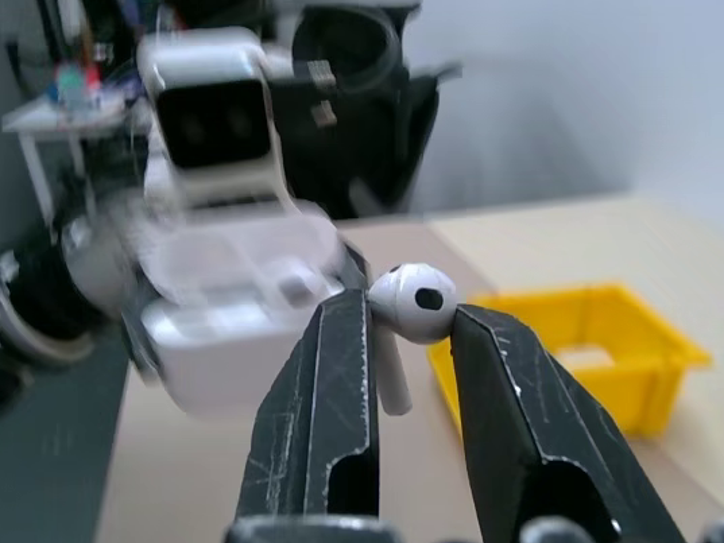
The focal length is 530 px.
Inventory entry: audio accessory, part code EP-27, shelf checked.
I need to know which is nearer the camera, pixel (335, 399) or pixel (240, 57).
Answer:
Pixel (335, 399), it seems.
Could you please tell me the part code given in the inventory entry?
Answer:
EP-27
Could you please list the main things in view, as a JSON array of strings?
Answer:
["black gripper jaws", "white earbud", "open white case", "yellow tray", "tabletop", "robot arm", "wall"]
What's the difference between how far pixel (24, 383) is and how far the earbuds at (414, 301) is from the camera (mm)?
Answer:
Approximately 222 millimeters.
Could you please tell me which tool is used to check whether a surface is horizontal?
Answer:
A spirit level.
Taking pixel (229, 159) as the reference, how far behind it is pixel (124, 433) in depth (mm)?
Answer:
193 millimeters more distance.
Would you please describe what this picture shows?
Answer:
A black two-jaw gripper holds a white earbud above a table, with an open white case and a yellow tray blurred behind it.
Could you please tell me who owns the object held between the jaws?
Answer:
Sorry, the photo can't show that.
